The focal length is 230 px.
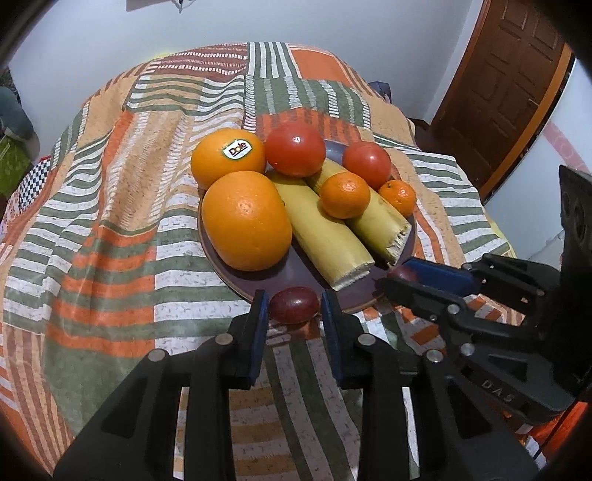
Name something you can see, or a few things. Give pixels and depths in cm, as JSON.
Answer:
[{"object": "brown plate", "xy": [236, 284], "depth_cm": 15.0}]

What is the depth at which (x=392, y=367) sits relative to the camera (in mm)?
61

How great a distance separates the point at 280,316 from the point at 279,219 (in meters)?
0.06

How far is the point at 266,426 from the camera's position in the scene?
102 millimetres

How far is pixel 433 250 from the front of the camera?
0.640 feet

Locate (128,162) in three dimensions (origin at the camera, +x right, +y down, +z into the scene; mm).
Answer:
(-176, -79, 180)

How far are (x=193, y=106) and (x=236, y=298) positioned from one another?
29.2 centimetres

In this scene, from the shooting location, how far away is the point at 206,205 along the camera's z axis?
0.13m

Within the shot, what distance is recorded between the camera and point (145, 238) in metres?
0.17

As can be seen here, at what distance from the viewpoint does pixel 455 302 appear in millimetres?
99

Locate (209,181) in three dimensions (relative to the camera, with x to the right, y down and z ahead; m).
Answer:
(-0.063, -0.042, 0.154)

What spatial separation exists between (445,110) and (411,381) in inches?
88.16

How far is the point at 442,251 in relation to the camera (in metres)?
0.20

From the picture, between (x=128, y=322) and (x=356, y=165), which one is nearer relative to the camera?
(x=128, y=322)

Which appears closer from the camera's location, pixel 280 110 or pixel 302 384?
pixel 302 384

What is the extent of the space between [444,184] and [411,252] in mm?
168

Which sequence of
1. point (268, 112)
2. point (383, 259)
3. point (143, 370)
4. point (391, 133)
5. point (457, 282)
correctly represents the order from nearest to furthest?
point (143, 370) < point (457, 282) < point (383, 259) < point (268, 112) < point (391, 133)

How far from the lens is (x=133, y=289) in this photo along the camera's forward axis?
140 millimetres
